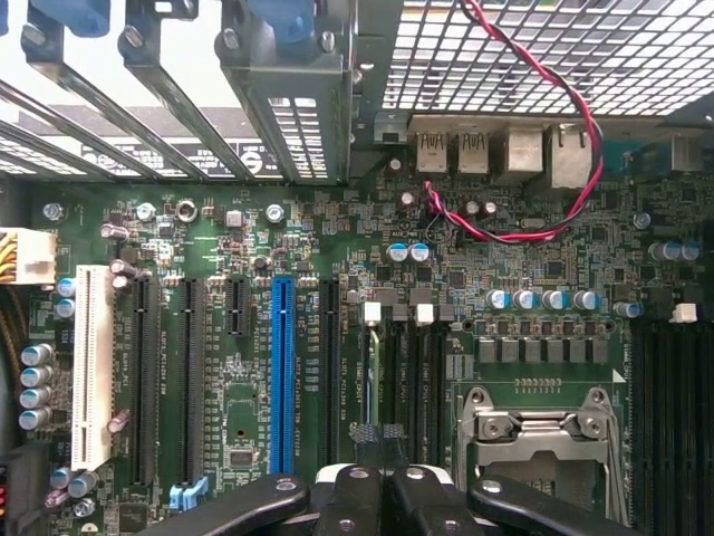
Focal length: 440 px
Depth estimate for the spot at (40, 32), please. Use m. A rough figure will do. Digits only.
Answer: 0.09
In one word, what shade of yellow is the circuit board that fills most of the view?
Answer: Green.
What depth does the camera see the CPU socket near (543, 437) at? Use m. A rough figure will do. Digits only.
Answer: 0.19
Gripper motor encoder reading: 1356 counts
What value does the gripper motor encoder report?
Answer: The gripper motor encoder reports 1356 counts.
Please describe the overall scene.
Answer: The camera looks down into an open computer case containing a circuit board populated with expansion slots, capacitors and connectors. A perforated metal panel and several metal brackets run along the top, and a twisted pair of red and black wires loops across the upper right. The dark fingers of a gripper extend into the view from the bottom, near the memory slots.
What distance is the spot at (472, 322) from the camera at? Use m. A rough figure will do. Digits only.
Answer: 0.20
How far from the camera would you say the spot at (624, 202) is? Use m. A rough figure will do. Digits only.
Answer: 0.20
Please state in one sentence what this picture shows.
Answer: The picture shows a robotic gripper positioned over the motherboard inside an open computer case.
